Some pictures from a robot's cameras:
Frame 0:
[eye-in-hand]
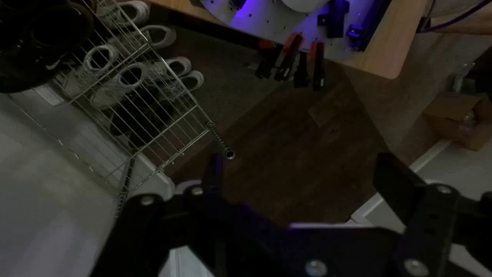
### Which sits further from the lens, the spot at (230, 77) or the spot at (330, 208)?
That's the spot at (330, 208).

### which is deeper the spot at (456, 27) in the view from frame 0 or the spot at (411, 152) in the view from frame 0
The spot at (411, 152) in the view from frame 0 is further away.

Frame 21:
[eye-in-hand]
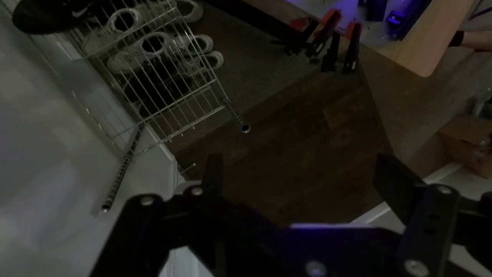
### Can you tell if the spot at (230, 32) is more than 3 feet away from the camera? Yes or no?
Yes.

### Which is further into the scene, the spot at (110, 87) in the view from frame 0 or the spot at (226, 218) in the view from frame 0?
The more distant is the spot at (110, 87) in the view from frame 0.

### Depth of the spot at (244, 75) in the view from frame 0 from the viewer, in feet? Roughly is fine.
Roughly 5 feet.

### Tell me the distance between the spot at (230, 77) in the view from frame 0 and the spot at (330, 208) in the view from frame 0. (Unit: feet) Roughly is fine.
I'd say 4 feet.

